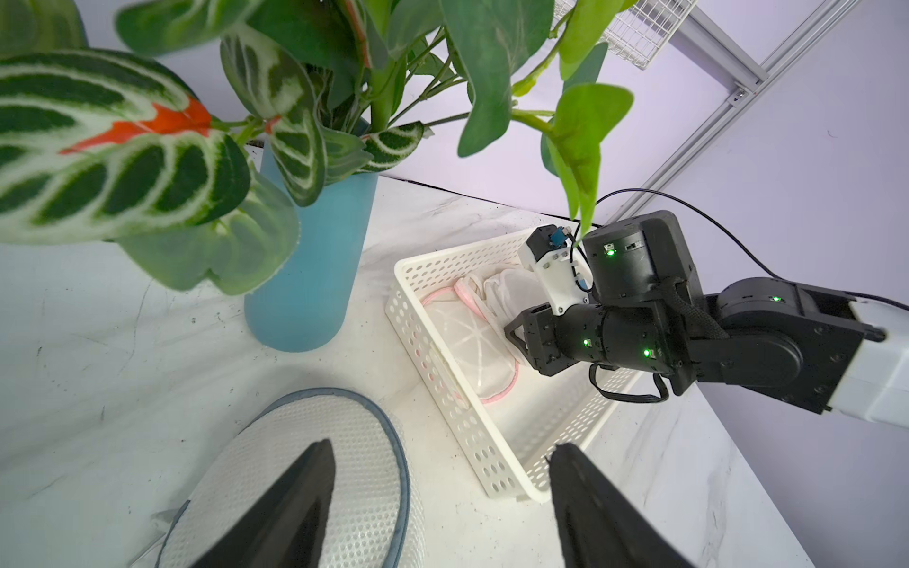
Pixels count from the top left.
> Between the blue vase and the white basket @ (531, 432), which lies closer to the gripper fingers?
blue vase
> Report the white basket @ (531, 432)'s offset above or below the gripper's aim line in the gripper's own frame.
24.9 cm down
